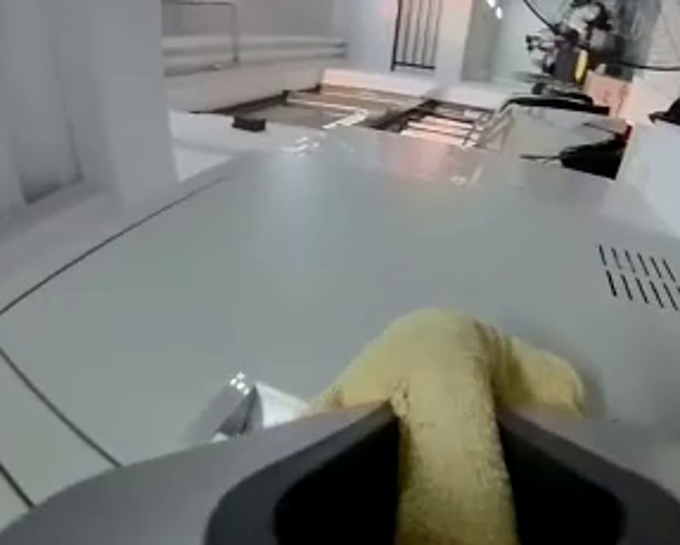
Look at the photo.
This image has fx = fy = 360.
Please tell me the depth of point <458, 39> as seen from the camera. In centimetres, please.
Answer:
~487.0 centimetres
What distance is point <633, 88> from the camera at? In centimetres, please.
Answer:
~264.8 centimetres
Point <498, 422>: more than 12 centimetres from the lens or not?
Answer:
no
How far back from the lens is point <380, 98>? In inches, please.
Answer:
~192.8 inches
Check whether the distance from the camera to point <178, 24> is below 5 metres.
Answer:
yes
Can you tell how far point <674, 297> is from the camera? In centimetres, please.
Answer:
~16.8 centimetres
